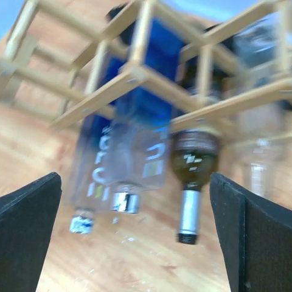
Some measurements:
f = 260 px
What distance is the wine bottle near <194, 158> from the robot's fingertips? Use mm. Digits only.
225
